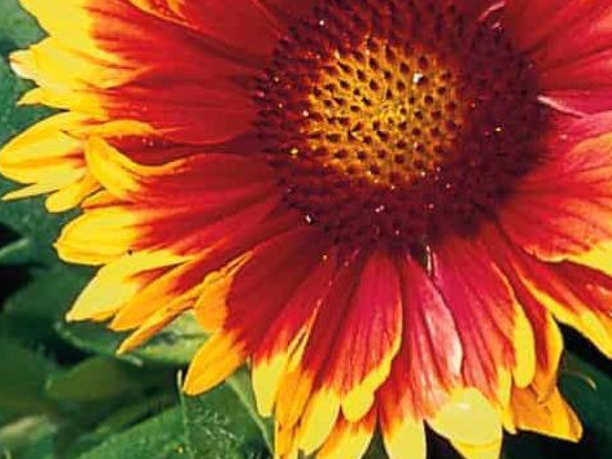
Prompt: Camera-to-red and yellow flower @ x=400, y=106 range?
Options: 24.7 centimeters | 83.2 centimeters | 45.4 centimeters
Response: 24.7 centimeters

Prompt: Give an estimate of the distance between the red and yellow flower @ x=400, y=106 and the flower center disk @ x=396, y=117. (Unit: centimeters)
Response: 0.1 centimeters

